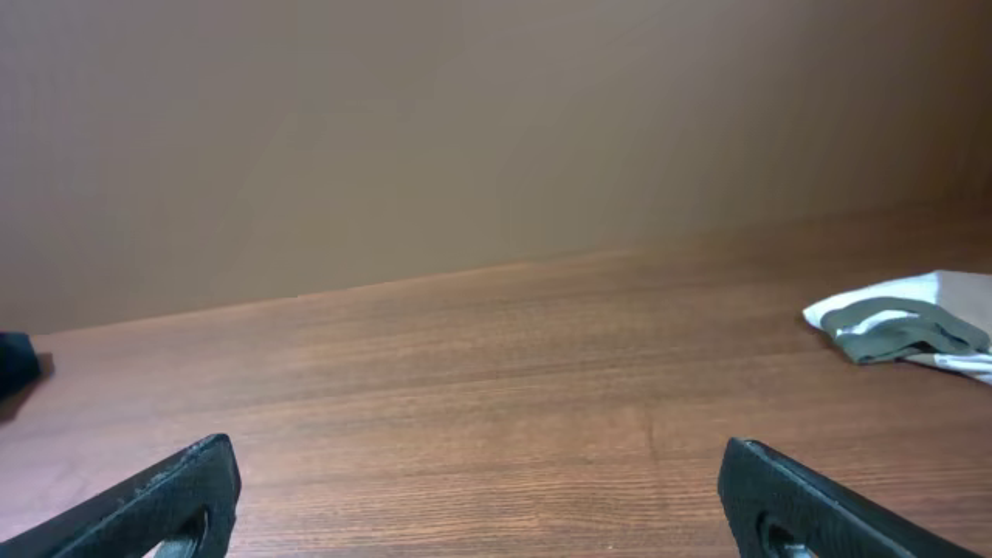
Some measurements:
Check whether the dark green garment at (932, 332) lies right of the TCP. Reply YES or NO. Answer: YES.
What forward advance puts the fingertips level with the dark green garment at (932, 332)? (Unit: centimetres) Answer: Roughly 22.2 cm.
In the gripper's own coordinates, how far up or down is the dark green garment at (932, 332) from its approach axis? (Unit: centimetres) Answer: 10.3 cm down.
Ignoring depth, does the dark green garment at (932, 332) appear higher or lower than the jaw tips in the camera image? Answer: Higher.
